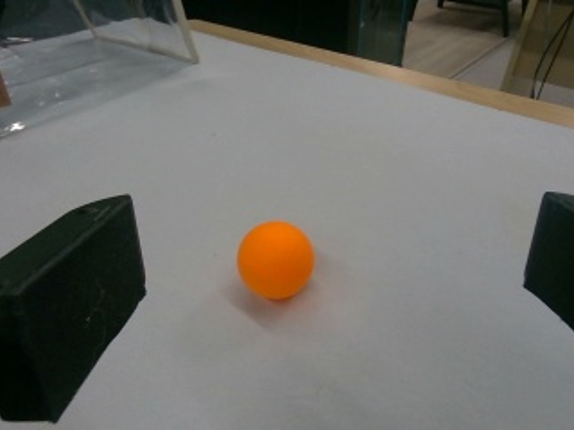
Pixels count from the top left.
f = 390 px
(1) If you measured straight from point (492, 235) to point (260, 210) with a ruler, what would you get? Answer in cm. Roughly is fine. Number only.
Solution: 15
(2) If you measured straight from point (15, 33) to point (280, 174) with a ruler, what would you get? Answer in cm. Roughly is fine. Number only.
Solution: 48
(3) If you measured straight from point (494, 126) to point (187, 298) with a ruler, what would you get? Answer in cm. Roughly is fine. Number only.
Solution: 31
